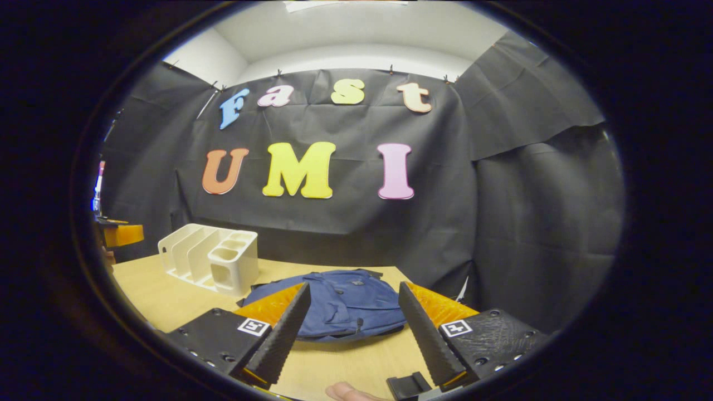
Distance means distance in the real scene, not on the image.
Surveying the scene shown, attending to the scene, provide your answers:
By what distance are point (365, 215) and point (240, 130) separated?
93.0 cm

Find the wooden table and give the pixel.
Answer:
(166, 295)

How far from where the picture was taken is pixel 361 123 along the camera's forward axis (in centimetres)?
83.6

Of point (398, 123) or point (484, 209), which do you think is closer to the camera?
point (484, 209)

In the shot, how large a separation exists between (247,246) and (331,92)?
100.3 centimetres

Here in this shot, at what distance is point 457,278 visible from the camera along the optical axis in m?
0.786

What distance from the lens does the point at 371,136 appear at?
0.828 metres

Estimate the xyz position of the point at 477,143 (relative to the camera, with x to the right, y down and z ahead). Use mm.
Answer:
(608, -411, 687)

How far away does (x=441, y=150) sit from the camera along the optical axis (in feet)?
2.584

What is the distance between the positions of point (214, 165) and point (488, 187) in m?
1.453

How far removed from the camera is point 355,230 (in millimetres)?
803

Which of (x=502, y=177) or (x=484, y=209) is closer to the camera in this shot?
(x=502, y=177)

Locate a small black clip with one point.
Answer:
(409,385)

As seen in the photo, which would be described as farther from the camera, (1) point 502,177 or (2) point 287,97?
(2) point 287,97

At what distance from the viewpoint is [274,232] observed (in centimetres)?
79.8

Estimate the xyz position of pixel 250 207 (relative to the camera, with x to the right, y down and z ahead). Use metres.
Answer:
(-0.508, -0.056, 0.799)

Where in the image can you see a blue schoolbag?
(345, 303)

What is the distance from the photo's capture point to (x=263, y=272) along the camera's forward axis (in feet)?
2.179

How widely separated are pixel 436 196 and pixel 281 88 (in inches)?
44.69

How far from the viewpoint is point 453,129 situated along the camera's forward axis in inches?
30.17
